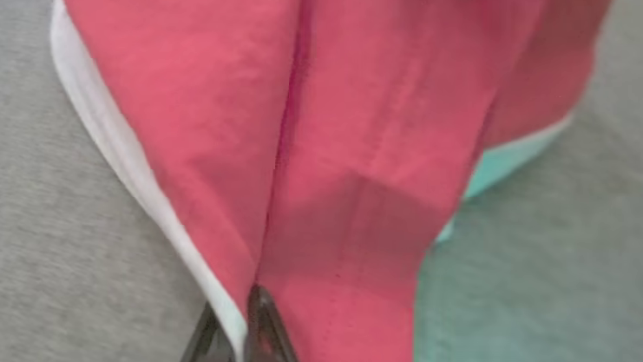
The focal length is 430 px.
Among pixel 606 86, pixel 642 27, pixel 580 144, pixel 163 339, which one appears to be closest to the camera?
pixel 163 339

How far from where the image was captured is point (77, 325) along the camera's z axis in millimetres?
87

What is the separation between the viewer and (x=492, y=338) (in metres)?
0.101

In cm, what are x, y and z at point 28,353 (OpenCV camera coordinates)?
(-6.6, 3.8, 8.1)

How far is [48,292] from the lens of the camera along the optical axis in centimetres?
9.1

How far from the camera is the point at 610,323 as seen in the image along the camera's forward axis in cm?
10.9

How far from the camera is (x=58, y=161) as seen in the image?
0.383 feet

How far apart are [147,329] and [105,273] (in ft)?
0.063

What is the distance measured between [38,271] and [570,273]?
0.435 feet

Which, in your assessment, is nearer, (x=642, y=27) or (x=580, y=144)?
(x=580, y=144)

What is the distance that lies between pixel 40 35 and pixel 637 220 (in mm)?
203

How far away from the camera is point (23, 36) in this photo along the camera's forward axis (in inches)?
6.08

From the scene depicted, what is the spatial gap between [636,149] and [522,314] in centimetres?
7.6

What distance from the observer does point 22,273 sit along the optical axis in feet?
0.304

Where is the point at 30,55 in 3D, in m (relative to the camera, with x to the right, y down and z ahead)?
(-0.104, -0.047, 0.147)

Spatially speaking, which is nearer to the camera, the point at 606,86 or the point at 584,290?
the point at 584,290

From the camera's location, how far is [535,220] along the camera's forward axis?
12.6 cm

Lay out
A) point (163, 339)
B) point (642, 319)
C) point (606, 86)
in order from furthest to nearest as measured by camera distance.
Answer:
point (606, 86)
point (642, 319)
point (163, 339)

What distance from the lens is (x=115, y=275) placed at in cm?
9.6

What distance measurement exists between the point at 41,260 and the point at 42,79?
0.242ft

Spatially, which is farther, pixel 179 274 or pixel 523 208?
pixel 523 208

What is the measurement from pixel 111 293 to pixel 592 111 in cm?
15.9

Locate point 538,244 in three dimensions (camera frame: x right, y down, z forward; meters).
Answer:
(0.055, 0.017, 0.121)
